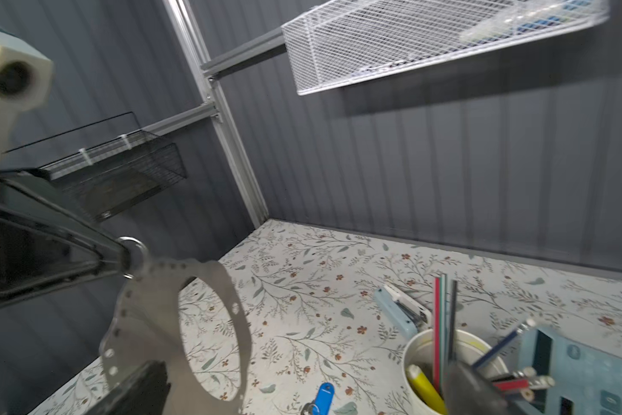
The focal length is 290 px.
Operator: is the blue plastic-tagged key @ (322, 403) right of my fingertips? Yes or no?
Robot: Yes
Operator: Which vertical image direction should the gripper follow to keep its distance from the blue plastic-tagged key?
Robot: Up
